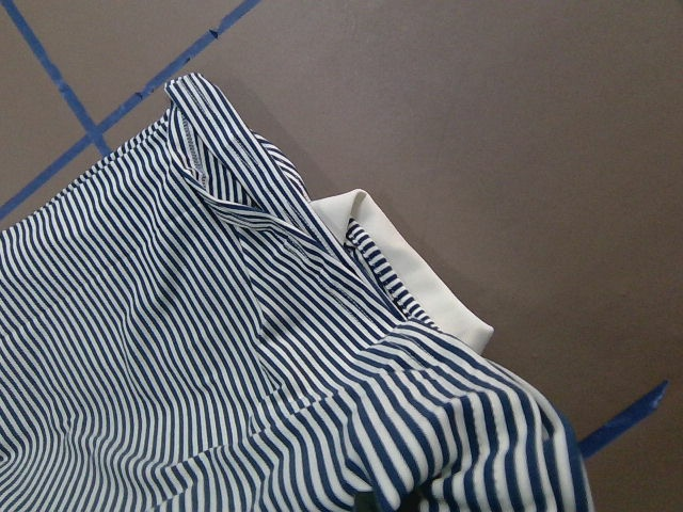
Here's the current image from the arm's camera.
How far off is the surface at [286, 324] from whoever took this picture? Tell me briefly.
Answer:
The surface at [286, 324] sits 32.5 cm from the camera.
how far between the surface at [48, 256] and the surface at [220, 456]
Answer in a sentence.
Answer:
Measured point to point, the surface at [48, 256] and the surface at [220, 456] are 20.6 cm apart.
Which lies at a shorter distance from the camera: the surface at [48, 256] or the surface at [615, 249]? Answer in a sentence.
Answer:
Depth-wise, of the surface at [48, 256] and the surface at [615, 249], the nearer is the surface at [615, 249].
If you measured straight from the surface at [16, 299] to the surface at [168, 458] with a ruler, what would you get? Answer in a sentence.
Answer:
The real-world distance between the surface at [16, 299] and the surface at [168, 458] is approximately 17.9 cm.
How far from the camera would you say the surface at [168, 458] is? Tell me briefly.
Answer:
The depth of the surface at [168, 458] is 31.5 cm.
Does the camera see the surface at [16, 299] from a shorter distance than the surface at [220, 456]? Answer yes or no.
Answer:
no
